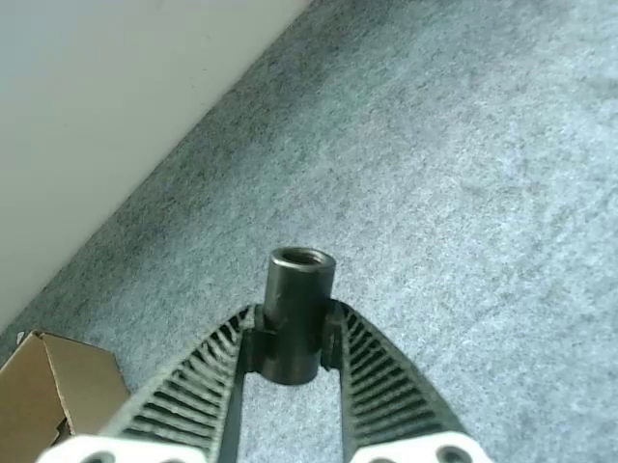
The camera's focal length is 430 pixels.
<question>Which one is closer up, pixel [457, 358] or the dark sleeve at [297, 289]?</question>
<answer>The dark sleeve at [297, 289]</answer>
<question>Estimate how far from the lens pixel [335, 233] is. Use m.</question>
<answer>0.251 m</answer>
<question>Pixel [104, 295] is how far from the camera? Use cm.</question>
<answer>34.7 cm</answer>
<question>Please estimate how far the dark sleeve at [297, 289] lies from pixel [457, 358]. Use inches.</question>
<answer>4.0 in</answer>
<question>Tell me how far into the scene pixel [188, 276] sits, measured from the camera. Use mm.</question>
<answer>303 mm</answer>
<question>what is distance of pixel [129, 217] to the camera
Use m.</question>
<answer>0.382 m</answer>
